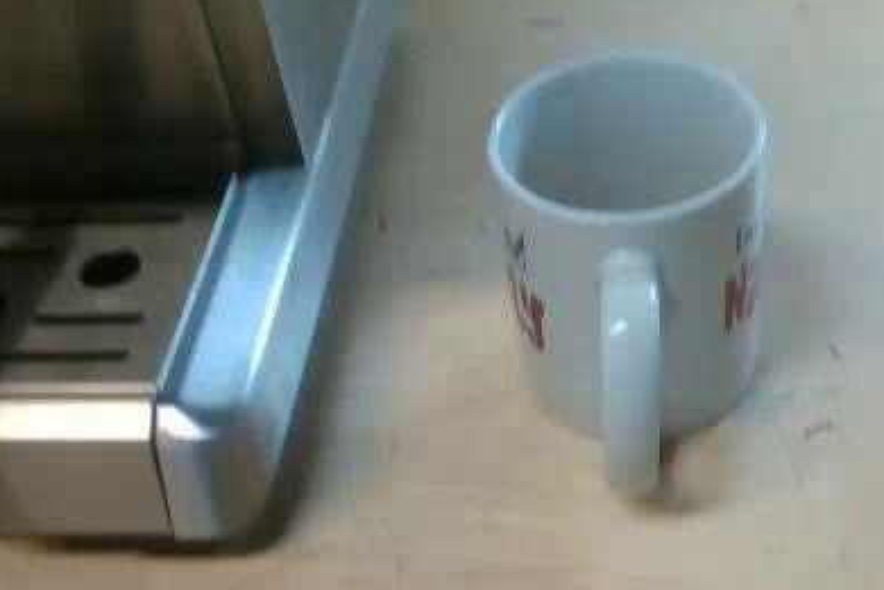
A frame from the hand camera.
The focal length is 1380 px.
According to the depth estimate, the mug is 0.382 metres from the camera.
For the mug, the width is 0.076 metres.
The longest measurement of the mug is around 0.136 metres.
